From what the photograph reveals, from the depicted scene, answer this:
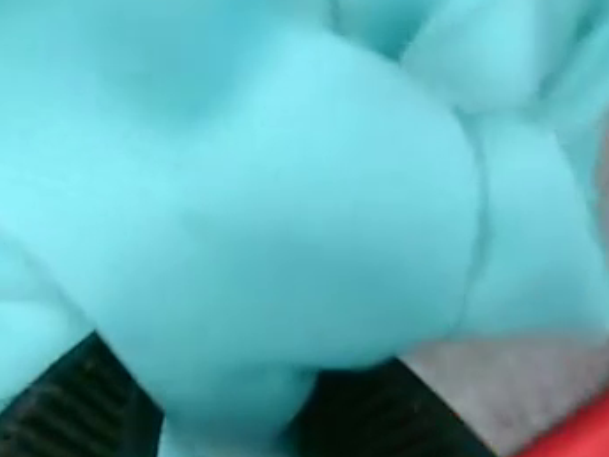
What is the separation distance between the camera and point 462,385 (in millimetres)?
212

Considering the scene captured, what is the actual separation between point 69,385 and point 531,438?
0.149 meters

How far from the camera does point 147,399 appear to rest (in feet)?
0.369

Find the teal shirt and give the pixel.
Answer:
[172,144]

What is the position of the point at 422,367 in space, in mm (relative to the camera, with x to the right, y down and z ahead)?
(30, 36, 209)

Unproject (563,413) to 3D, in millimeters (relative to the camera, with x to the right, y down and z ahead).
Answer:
(69, 49, 217)

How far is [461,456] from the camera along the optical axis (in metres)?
0.097

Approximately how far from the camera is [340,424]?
4.21 inches

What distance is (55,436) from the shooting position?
3.84 inches

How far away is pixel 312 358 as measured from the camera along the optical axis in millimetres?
114

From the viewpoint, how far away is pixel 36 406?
0.101 metres

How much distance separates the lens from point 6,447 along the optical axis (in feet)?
0.308
